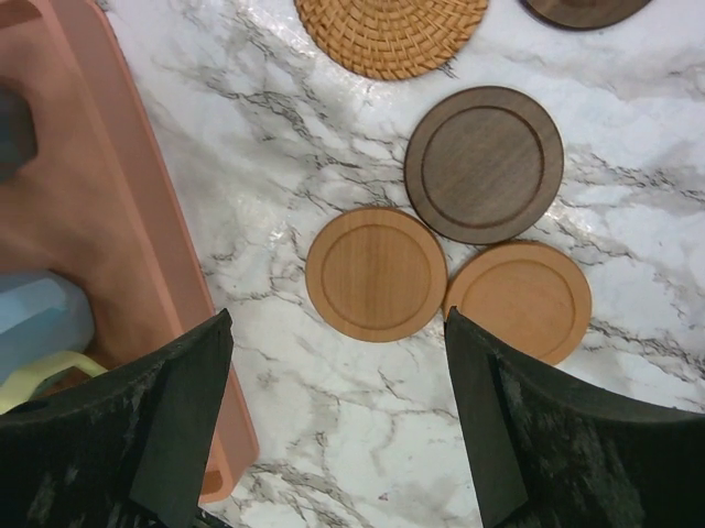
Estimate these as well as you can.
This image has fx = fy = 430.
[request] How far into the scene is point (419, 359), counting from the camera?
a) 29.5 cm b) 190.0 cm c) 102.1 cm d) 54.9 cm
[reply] a
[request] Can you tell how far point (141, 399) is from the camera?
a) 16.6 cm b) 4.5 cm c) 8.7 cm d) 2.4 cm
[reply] c
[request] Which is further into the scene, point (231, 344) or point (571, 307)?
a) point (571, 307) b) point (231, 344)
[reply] a
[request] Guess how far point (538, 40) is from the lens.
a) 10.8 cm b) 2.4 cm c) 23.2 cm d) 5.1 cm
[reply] c
